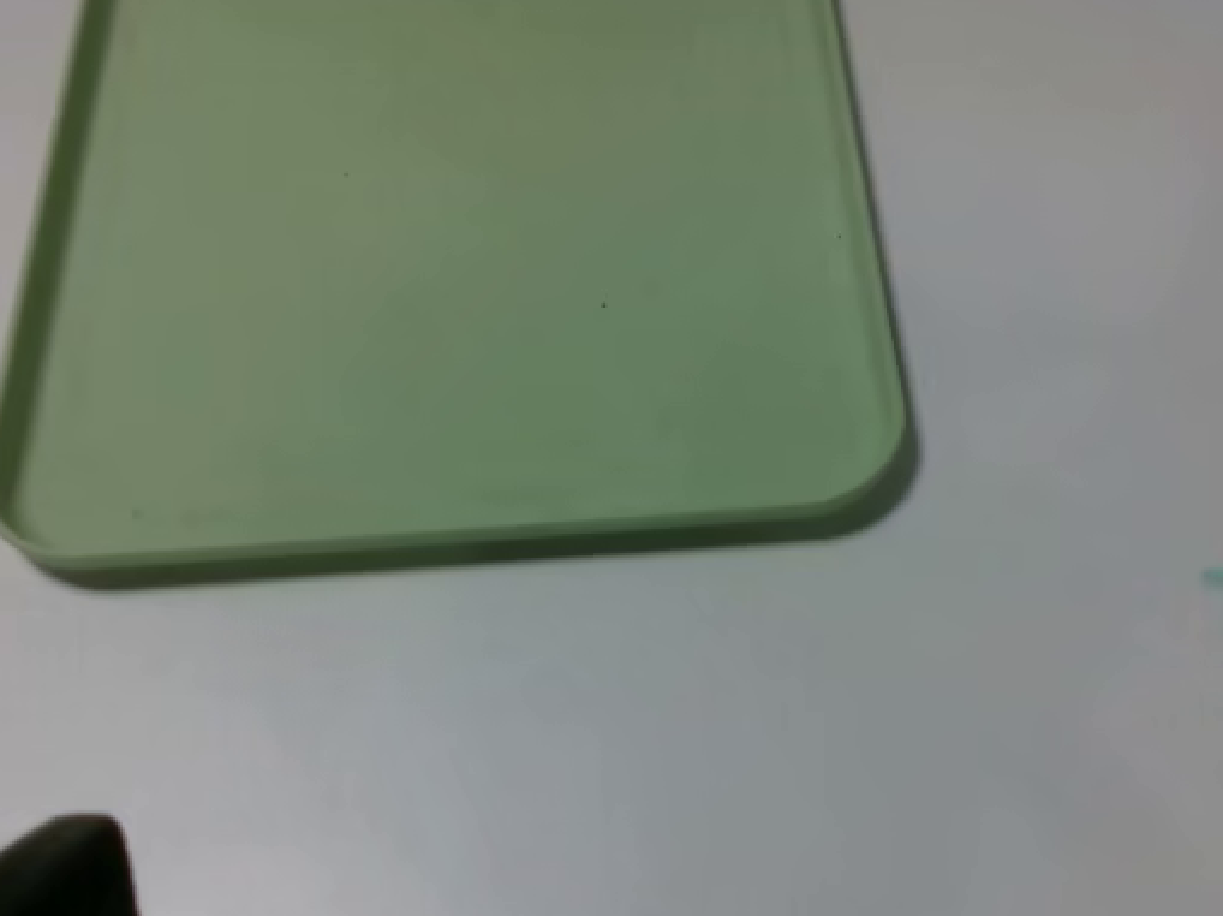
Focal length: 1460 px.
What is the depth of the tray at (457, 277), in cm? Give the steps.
Real size ≈ 27.5 cm
Edge pixels: (25, 275), (885, 275)
Size in pixels = 885 - 25 = 860 px
Distance = focal length · real size / size in pixels = 1460 · 27.5 / 860 = 46.7 cm
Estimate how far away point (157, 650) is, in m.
0.41
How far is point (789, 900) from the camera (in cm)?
36.6
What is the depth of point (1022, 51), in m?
0.52
